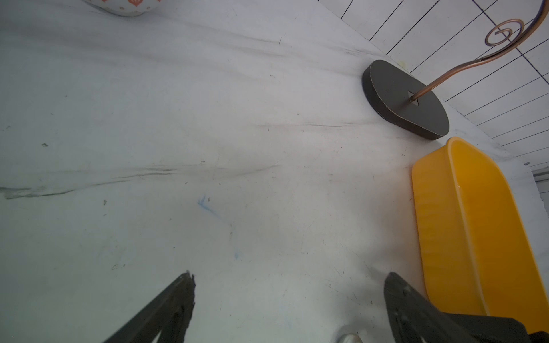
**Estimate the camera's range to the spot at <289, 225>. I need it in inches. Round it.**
8 in

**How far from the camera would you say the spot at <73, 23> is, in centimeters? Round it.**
17 cm

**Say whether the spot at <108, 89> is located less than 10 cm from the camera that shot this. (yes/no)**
no

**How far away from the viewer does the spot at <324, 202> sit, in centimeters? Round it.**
22 cm

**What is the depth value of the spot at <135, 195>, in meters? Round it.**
0.15 m

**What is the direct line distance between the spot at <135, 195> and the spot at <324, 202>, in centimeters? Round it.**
18 cm

